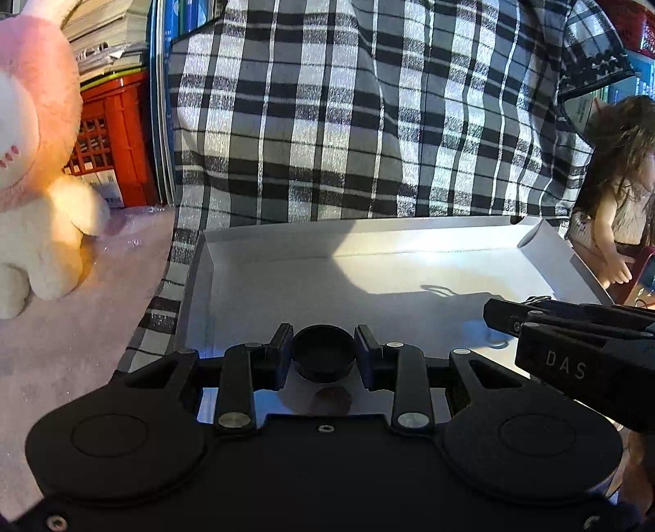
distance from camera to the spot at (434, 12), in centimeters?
17.8
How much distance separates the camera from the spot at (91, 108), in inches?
7.4
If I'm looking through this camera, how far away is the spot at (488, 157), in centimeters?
23.2
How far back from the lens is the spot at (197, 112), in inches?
7.3
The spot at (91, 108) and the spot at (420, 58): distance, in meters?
0.282
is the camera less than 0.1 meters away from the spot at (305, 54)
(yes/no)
no
